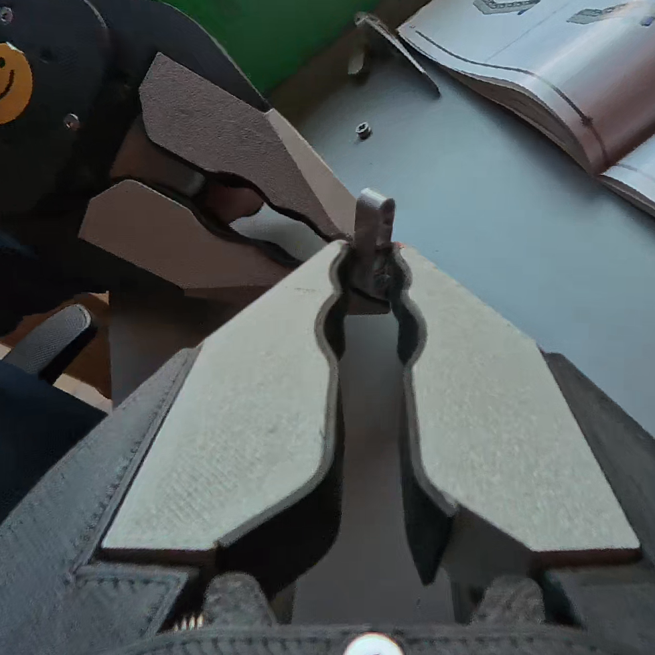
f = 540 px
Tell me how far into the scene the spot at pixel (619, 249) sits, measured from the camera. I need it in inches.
6.5 in.
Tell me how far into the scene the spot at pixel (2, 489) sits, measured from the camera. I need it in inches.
11.8 in.
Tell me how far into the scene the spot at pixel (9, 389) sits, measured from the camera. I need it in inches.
13.6 in.
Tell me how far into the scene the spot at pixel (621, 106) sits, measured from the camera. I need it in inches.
6.7 in.
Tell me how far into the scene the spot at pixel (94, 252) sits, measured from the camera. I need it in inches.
7.0 in.
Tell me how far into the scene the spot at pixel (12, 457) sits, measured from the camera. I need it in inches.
12.4 in.
